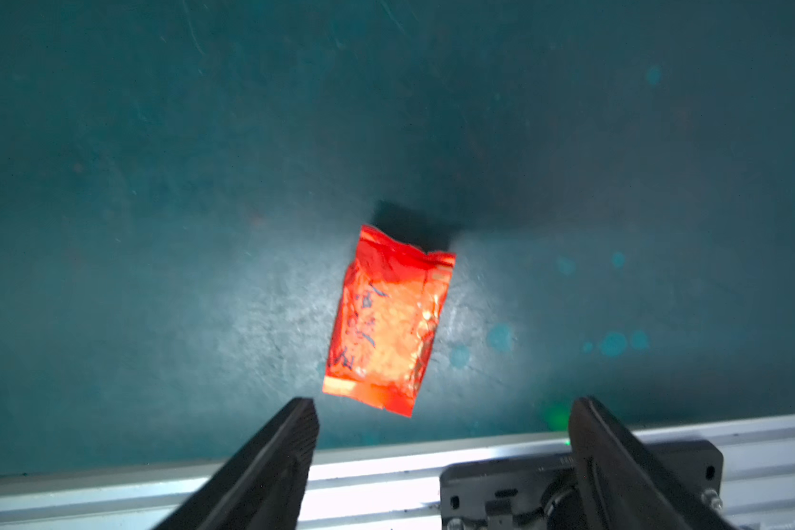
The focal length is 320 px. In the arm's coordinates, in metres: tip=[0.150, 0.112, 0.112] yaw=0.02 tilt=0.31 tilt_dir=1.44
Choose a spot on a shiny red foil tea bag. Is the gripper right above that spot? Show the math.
Shiny red foil tea bag: pixel (396, 278)
Going straight down, the gripper lands at: (426, 312)
Offset right in the image ≈ -0.017 m
Offset up in the image ≈ 0.017 m
Image right, in the arm's axes = (cos(yaw), sin(yaw)) = (cos(0.02), sin(0.02)) = (1.000, 0.020)
Image up, in the arm's axes = (-sin(yaw), cos(yaw)) = (-0.020, 1.000)
Move = offset right × image right + offset up × image up = -0.017 × (1.000, 0.020) + 0.017 × (-0.020, 1.000) = (-0.017, 0.017) m
Target = tip + move = (0.150, 0.112) + (-0.017, 0.017) = (0.133, 0.129) m
Distance to move = √((-0.017)² + 0.017²) = 0.024 m
Lined up (within 0.02 m)? 0.024 ≥ 0.02, so no
